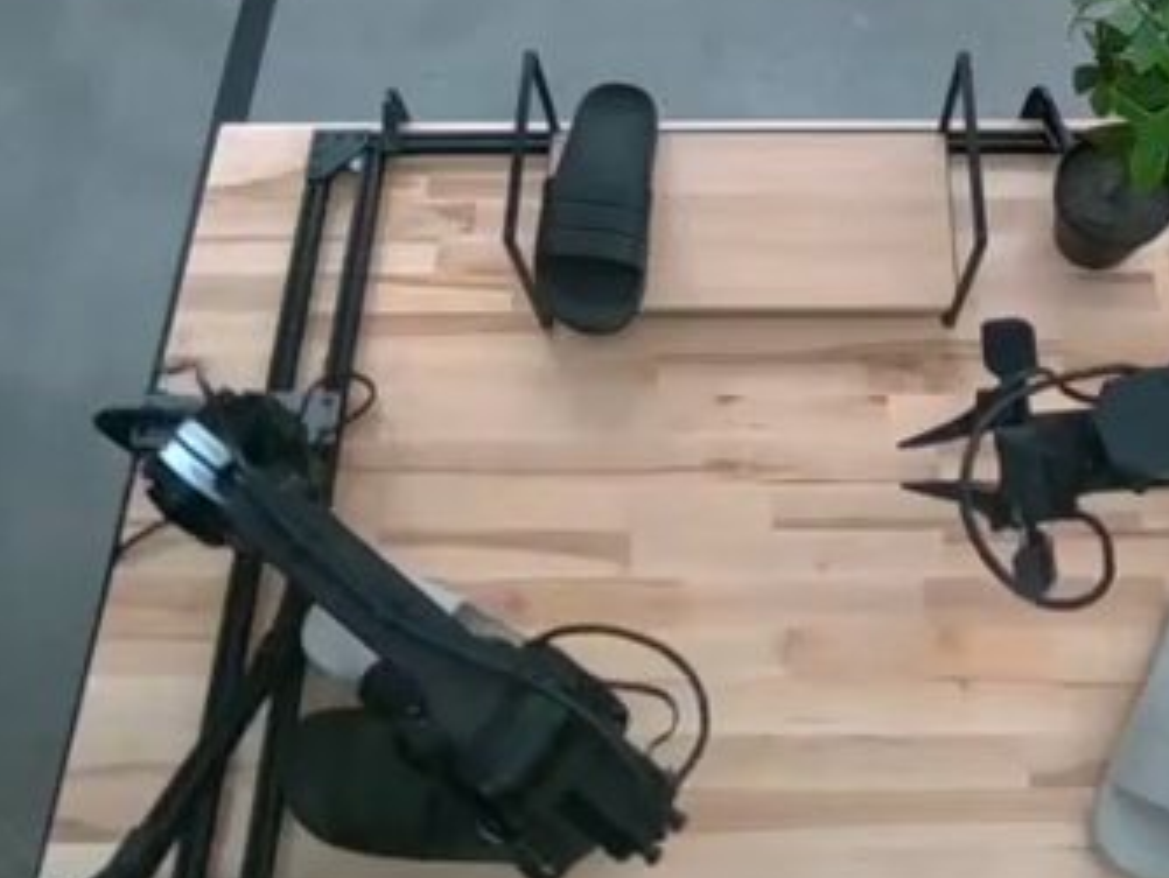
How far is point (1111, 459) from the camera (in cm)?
71.2
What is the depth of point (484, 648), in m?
0.602
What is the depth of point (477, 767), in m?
0.578
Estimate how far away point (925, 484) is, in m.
0.777
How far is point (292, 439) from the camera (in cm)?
66.8
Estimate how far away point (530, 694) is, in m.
0.593
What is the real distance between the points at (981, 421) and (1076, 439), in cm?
6.3
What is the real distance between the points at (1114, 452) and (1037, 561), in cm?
8.7
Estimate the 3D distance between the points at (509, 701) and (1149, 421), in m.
0.386
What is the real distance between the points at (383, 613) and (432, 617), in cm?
2.6
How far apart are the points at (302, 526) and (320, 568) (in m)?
0.025
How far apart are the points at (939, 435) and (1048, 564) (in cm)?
11.1
